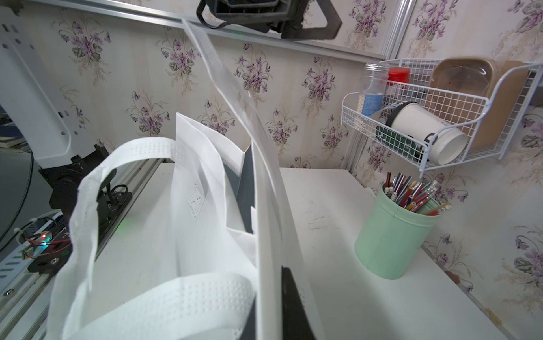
Looking down from my wrist, is the green pencil cup at (394, 231) off to my left? (yes/no) No
how far till the fingertips are even with the green pencil cup at (394, 231)
In inches, please. 8.0 inches
